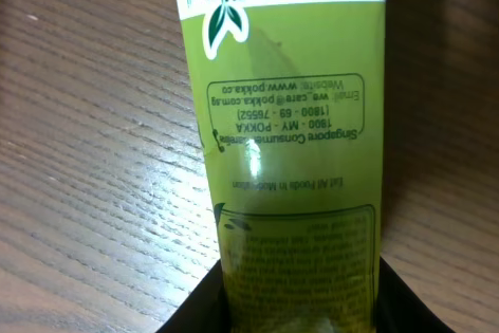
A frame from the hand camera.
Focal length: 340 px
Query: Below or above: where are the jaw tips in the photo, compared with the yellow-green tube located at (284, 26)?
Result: below
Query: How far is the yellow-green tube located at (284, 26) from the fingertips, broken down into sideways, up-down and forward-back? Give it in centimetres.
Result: left by 0.1 cm / up by 6.7 cm / back by 1.1 cm
